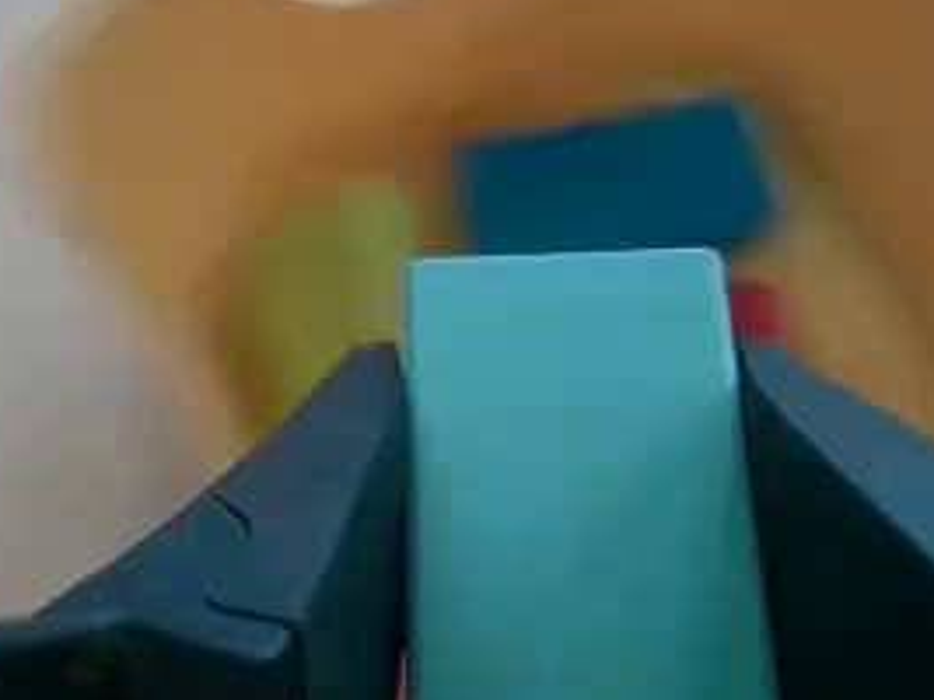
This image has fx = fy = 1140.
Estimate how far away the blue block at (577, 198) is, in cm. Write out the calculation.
Real size ≈ 5.8 cm
Edges: (468, 217), (761, 168)
Size in the image = √((761 - 468)² + (217 - 168)²) = 297 px
Distance from the camera = focal length · real size / size in the image = 1140 · 5.8 / 297 = 22.3 cm
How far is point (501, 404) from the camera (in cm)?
9.1
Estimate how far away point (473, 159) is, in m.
0.217
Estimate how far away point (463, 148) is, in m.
0.218
